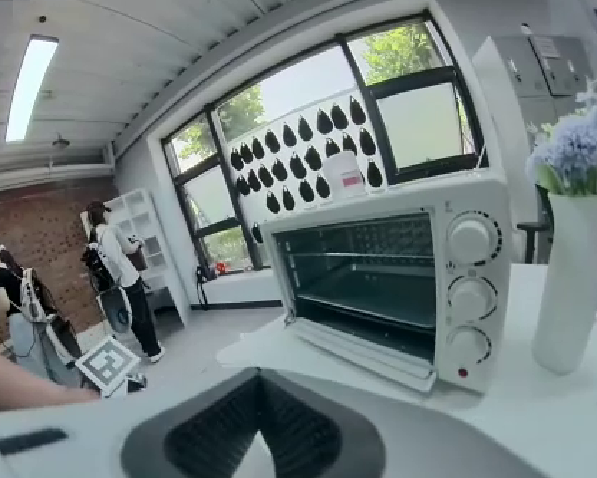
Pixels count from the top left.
Relative to the camera, the spot at pixel (x=118, y=210) sits at a depth of 239 cm.
The range from the camera to the spot at pixel (x=211, y=350) is 182 cm.
Measured from the camera, the spot at pixel (x=246, y=280) is 259 cm away.
Between the spot at pixel (x=297, y=151) and the spot at pixel (x=207, y=145), the one lying at greater depth is the spot at pixel (x=207, y=145).
The spot at pixel (x=317, y=92) appears at a camera distance of 210 cm.
